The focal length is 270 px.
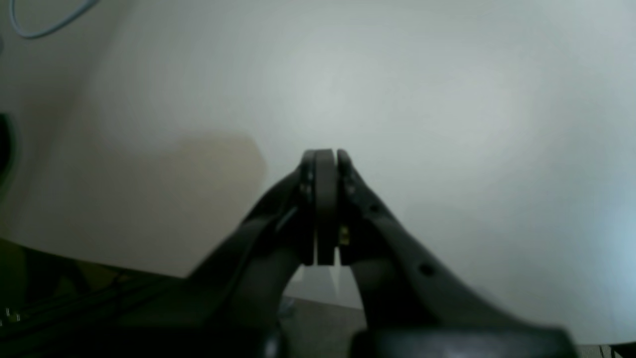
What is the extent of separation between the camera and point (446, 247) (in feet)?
0.478

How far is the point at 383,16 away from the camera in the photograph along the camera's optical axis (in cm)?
16.2

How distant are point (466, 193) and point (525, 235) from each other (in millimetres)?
34

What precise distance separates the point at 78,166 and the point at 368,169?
24.7cm

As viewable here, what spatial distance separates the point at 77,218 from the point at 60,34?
174mm

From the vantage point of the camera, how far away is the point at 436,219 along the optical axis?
14.8cm

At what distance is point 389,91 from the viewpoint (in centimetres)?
15.9

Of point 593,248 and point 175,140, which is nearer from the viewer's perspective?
point 593,248

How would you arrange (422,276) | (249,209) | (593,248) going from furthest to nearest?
(249,209) → (593,248) → (422,276)

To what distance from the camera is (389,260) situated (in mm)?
67

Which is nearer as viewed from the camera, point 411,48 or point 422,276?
point 422,276

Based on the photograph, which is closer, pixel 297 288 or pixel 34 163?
pixel 297 288

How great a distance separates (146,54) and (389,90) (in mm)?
194

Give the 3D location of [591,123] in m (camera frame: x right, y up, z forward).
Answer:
(0.132, 0.029, 0.131)

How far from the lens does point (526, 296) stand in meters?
0.134

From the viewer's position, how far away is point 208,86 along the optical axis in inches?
7.68

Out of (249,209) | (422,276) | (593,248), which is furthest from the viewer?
(249,209)

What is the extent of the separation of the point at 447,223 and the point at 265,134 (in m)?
0.124

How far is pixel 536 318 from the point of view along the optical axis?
13.2cm

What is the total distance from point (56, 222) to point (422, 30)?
32.5 cm

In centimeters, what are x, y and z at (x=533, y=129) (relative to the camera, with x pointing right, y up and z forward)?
(10.8, 2.7, 13.8)

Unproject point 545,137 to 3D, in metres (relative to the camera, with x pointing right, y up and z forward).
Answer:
(0.113, 0.022, 0.136)

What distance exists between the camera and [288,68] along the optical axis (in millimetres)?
178
